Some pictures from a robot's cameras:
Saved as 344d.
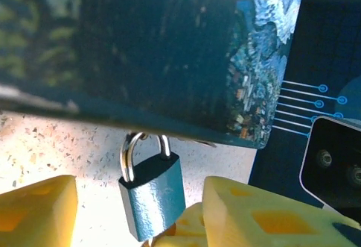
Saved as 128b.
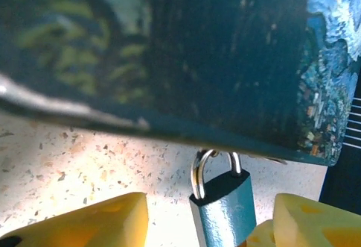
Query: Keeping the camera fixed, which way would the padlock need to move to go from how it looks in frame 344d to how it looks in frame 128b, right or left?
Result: right
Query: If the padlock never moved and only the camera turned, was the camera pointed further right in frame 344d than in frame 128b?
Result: yes
